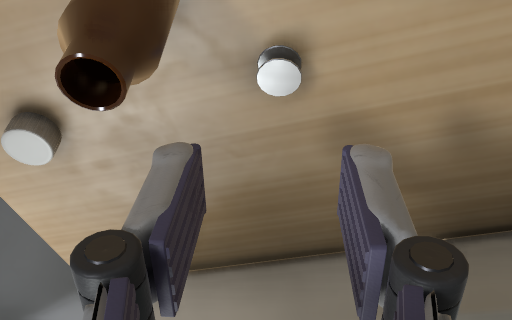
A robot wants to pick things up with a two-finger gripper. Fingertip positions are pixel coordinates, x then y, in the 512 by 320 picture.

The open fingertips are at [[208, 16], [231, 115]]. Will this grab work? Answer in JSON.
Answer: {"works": false, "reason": "misses"}

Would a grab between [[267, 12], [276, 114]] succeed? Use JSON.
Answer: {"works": true}

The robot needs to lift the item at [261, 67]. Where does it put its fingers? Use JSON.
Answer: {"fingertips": [[235, 66], [324, 68]]}

